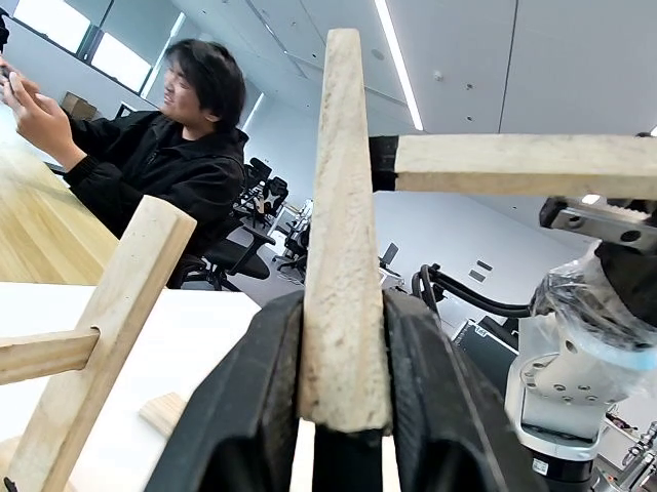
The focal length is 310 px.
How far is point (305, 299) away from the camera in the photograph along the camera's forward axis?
8.0cm

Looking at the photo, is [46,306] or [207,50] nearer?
[46,306]

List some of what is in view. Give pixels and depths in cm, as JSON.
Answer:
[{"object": "stool leg", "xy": [343, 185], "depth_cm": 9.6}]

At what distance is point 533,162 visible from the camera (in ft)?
0.331

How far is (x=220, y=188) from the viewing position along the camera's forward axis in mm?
877

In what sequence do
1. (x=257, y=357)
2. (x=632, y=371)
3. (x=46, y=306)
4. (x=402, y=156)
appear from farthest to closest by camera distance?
(x=46, y=306) → (x=632, y=371) → (x=402, y=156) → (x=257, y=357)

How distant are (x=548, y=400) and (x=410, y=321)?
0.692 ft

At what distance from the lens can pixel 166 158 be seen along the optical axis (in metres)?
0.876

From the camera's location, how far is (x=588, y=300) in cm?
17.4

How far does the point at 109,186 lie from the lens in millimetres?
790

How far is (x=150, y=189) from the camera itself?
0.854 meters

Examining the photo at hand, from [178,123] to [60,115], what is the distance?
267 millimetres

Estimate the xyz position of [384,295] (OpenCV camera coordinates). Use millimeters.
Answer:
(12, 7, 83)

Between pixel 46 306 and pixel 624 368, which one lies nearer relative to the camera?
pixel 624 368

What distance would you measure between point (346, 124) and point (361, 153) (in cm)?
1.4

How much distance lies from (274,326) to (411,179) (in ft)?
0.236

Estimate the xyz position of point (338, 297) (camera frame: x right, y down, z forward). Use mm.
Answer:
(0, 7, 79)

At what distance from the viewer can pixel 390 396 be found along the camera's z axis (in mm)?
69
